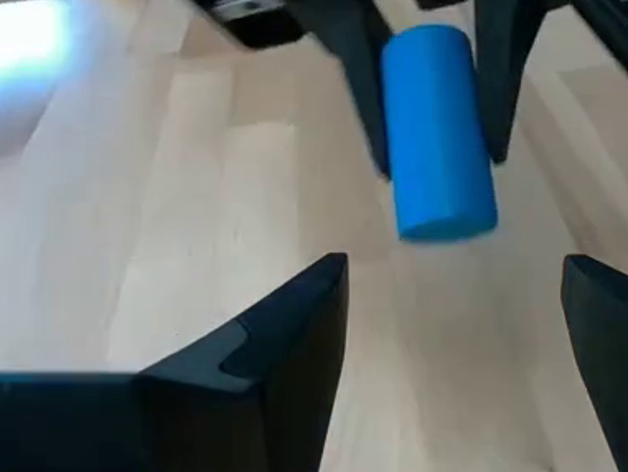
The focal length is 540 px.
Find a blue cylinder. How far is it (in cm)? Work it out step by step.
Location: (439, 152)
Opposite edges: (388, 139), (480, 128)
Apparent size = √((480 − 388)² + (139 − 128)²) = 93 px
Physical size ≈ 2.6 cm
Distance from the camera = focal length × physical size / apparent size = 540 × 2.6 / 93 = 15.1 cm
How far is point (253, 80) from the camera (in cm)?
39.2
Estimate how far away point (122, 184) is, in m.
0.324
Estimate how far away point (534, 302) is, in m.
0.247
